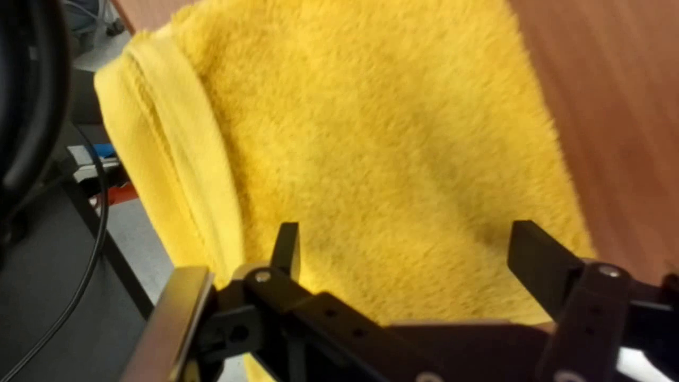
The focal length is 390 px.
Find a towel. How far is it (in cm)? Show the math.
Location: (371, 132)
Opposite edges: (123, 162), (564, 162)
Size in the image = 564 - 123 = 441 px
Actual size ≈ 19.4 cm
Distance from the camera = focal length · actual size / size in the image = 390 · 19.4 / 441 = 17.2 cm
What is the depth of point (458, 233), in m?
0.18
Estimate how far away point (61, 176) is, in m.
0.24
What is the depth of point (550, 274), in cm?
13.2
